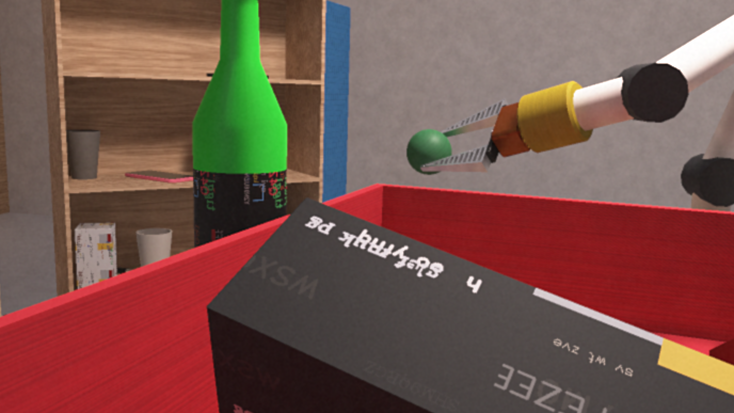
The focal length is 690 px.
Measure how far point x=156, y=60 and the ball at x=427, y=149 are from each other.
95.5 cm

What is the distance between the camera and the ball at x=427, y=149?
83.8 cm

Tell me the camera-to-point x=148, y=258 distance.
150.6 cm

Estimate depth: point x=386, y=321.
24.2 cm

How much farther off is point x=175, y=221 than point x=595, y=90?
94.1 cm

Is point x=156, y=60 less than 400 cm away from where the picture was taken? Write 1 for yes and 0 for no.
1

